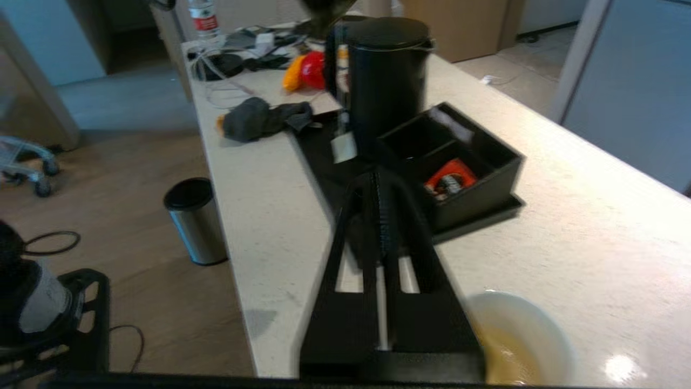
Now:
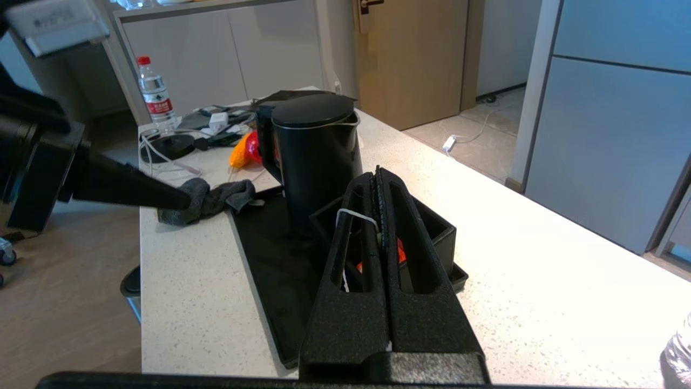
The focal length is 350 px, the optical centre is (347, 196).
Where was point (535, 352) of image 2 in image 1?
[583, 271]
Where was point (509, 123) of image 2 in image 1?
[549, 67]
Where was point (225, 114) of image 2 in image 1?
[271, 35]
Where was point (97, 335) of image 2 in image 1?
[140, 244]
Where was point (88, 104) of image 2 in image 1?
[109, 18]
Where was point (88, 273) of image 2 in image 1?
[126, 188]
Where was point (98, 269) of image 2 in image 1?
[135, 185]
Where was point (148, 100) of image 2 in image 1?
[194, 15]
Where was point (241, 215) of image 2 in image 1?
[301, 135]
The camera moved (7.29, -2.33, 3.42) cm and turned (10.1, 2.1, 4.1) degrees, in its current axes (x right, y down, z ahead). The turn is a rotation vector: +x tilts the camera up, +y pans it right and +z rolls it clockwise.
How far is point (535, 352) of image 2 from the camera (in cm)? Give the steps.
Same point in image 1: (583, 271)
Lens distortion: small
With the camera's turn undone = (583, 271) rotated by (-10.1, -2.1, -4.1) degrees = (583, 318)
Disparity in x = 583 - 535 = 48 px
Pixels from centre = 583 - 347 = 236 px
Depth = (focal length · move right - pixels from centre · move ahead) / disparity = (350 · 7.29 - 236 · 3.42) / 48 = (2551.5 - 807.12) / 48 = 1744.38 / 48 = 36.3 cm
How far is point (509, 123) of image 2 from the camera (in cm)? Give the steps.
Same point in image 1: (549, 67)
Lens distortion: small
With the camera's turn undone = (549, 67) rotated by (-10.1, -2.1, -4.1) degrees = (516, 123)
Disparity in x = 516 - 509 = 7 px, too small to triangulate
Estimated depth ≈ 256.2 cm
